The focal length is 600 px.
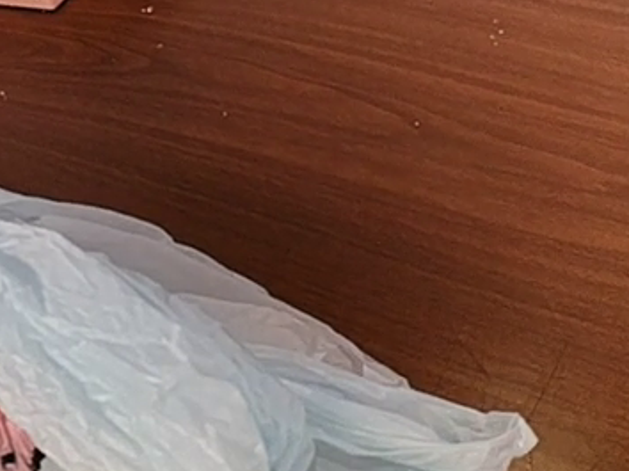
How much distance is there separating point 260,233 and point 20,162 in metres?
0.20

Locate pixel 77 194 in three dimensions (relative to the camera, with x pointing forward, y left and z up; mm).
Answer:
(364, 151, 26)

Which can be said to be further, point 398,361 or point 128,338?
point 398,361

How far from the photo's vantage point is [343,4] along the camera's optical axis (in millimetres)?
418

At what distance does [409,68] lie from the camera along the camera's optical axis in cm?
37.2

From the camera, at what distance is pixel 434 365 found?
27.1 centimetres

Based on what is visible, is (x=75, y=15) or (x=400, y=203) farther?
(x=75, y=15)

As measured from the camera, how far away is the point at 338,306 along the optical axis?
0.29 meters

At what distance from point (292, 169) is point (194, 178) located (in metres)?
0.06

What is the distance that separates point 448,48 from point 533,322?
0.632 ft

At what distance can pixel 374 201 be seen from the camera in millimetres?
323

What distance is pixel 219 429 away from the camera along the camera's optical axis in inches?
3.28

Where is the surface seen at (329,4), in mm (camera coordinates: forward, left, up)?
(420, -13, 168)

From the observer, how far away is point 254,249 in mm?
320

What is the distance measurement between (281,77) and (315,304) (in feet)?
0.55

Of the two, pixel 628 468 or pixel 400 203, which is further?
pixel 400 203

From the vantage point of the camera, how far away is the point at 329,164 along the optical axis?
1.121ft

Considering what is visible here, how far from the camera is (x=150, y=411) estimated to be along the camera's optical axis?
85 millimetres

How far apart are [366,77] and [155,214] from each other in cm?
15.7

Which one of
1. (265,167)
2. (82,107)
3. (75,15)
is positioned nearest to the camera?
(265,167)

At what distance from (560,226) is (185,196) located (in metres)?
0.21

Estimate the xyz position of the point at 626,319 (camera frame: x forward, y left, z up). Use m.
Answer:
(0.263, -0.151, -0.041)

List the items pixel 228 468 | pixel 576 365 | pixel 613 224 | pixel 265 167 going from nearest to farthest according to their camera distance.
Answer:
pixel 228 468 → pixel 576 365 → pixel 613 224 → pixel 265 167
